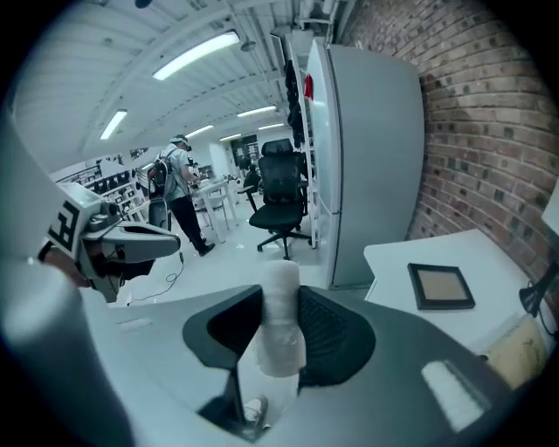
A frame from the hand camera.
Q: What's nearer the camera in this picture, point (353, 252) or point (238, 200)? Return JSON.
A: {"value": "point (353, 252)"}
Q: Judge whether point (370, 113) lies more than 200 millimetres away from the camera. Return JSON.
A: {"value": true}
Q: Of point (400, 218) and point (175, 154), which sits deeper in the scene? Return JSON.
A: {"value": "point (175, 154)"}
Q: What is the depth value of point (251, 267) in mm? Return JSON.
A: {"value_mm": 1296}
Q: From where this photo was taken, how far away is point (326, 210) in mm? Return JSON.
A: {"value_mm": 758}
